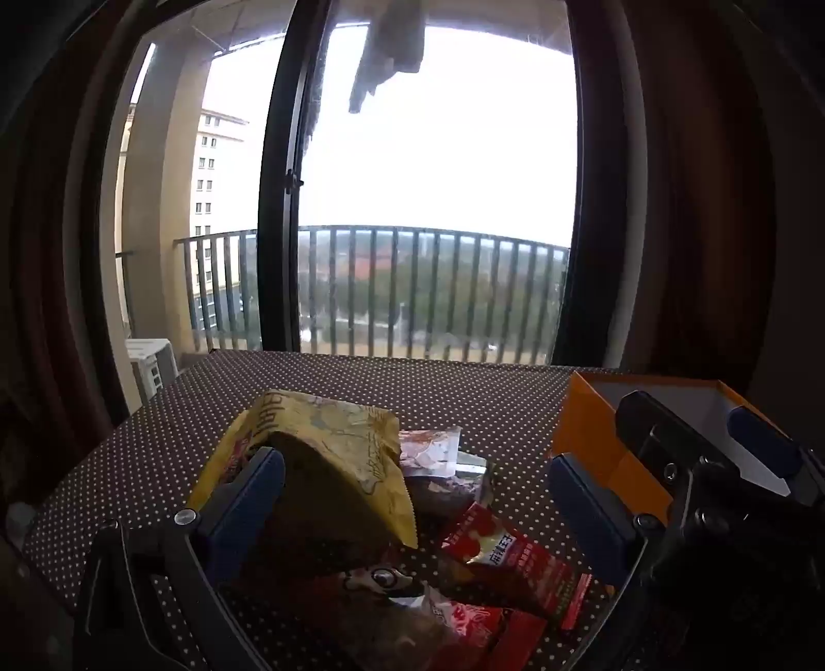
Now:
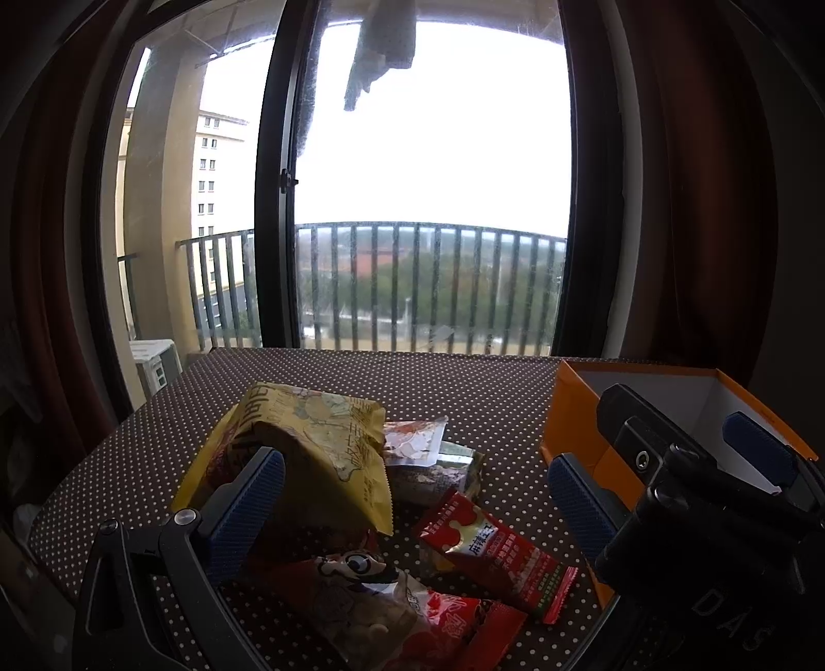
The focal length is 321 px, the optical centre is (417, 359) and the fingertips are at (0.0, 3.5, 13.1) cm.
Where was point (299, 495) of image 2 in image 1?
[319, 508]
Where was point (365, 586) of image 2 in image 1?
[393, 600]
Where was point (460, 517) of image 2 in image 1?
[479, 528]
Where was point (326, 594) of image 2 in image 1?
[349, 610]
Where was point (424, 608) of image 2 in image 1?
[449, 619]
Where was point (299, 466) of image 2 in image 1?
[316, 476]
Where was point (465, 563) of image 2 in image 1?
[485, 573]
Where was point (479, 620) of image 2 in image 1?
[501, 629]
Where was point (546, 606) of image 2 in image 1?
[563, 612]
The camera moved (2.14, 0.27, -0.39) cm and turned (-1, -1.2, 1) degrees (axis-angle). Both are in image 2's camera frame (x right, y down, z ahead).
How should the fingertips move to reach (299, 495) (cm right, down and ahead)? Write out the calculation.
Same point in image 1: (319, 508)
Lens distortion: too large to triangulate
Depth ~ 18.9 cm
Right of the camera ~ -7.9 cm
Down from the camera ~ 9.0 cm
From the fingertips = (right, down, depth) - fingertips = (-7.9, 9.0, 18.9) - (0.0, 3.5, 13.1) = (-7.9, 5.5, 5.8) cm
Between the fingers? no
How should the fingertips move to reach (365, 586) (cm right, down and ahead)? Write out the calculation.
Same point in image 1: (393, 600)
Lens distortion: too large to triangulate
Depth ~ 14.9 cm
Right of the camera ~ -3.0 cm
Down from the camera ~ 13.1 cm
From the fingertips = (right, down, depth) - fingertips = (-3.0, 13.1, 14.9) - (0.0, 3.5, 13.1) = (-3.0, 9.6, 1.8) cm
Between the fingers? no
